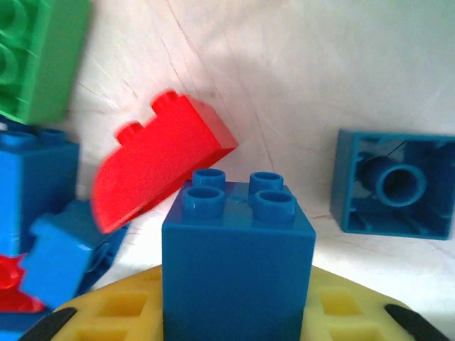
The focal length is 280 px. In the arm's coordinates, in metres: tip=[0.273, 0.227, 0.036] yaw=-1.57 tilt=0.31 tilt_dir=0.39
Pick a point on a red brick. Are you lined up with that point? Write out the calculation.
Red brick: pixel (163, 160)
Going straight down, the gripper lands at: (235, 243)
Offset right in the image ≈ -0.017 m
Offset up in the image ≈ 0.041 m
Image right, in the arm's axes = (cos(yaw), sin(yaw)) = (cos(-1.57), sin(-1.57)) = (0.001, -1.000)
Image up, in the arm's axes = (-sin(yaw), cos(yaw)) = (1.000, 0.001)
Move = offset right × image right + offset up × image up = -0.017 × (0.001, -1.000) + 0.041 × (1.000, 0.001) = (0.041, 0.017) m
Goal = tip + move = (0.273, 0.227) + (0.041, 0.017) = (0.314, 0.244) m
Distance to move = √(0.041² + 0.017²) = 0.044 m
Lined up (within 0.02 m)? 0.044 ≥ 0.02, so no
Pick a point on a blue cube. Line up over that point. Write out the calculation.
Blue cube: pixel (237, 242)
Going straight down, the gripper lands at: (235, 243)
Offset right in the image ≈ 0.006 m
Offset up in the image ≈ 0.028 m
Image right, in the arm's axes = (cos(yaw), sin(yaw)) = (cos(-1.57), sin(-1.57)) = (0.001, -1.000)
Image up, in the arm's axes = (-sin(yaw), cos(yaw)) = (1.000, 0.001)
Move = offset right × image right + offset up × image up = 0.006 × (0.001, -1.000) + 0.028 × (1.000, 0.001) = (0.028, -0.006) m
Goal = tip + move = (0.273, 0.227) + (0.028, -0.006) = (0.301, 0.221) m
Distance to move = √(0.028² + (-0.006)²) = 0.029 m
Lined up to begin with (within 0.02 m)? 0.029 ≥ 0.02, so no
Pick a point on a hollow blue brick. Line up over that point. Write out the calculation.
Hollow blue brick: pixel (395, 185)
Going straight down, the gripper lands at: (235, 243)
Offset right in the image ≈ 0.056 m
Offset up in the image ≈ 0.030 m
Image right, in the arm's axes = (cos(yaw), sin(yaw)) = (cos(-1.57), sin(-1.57)) = (0.001, -1.000)
Image up, in the arm's axes = (-sin(yaw), cos(yaw)) = (1.000, 0.001)
Move = offset right × image right + offset up × image up = 0.056 × (0.001, -1.000) + 0.030 × (1.000, 0.001) = (0.030, -0.056) m
Goal = tip + move = (0.273, 0.227) + (0.030, -0.056) = (0.303, 0.171) m
Distance to move = √(0.030² + (-0.056)²) = 0.064 m
Lined up to begin with (within 0.02 m)? 0.064 ≥ 0.02, so no
